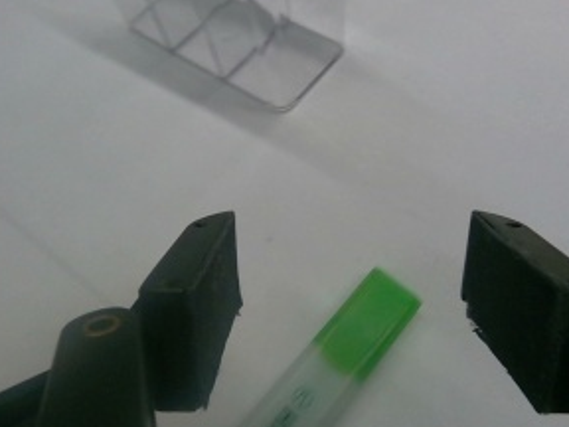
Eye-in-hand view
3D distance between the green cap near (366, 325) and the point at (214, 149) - 12.0 cm
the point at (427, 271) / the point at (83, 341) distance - 14.8 cm
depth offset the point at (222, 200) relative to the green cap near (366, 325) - 5.0 cm
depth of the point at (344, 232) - 19.5 cm
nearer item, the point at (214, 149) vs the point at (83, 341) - The point at (83, 341)
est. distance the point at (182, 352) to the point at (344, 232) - 13.2 cm
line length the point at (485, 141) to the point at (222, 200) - 13.3 cm
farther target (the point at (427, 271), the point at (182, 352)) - The point at (427, 271)
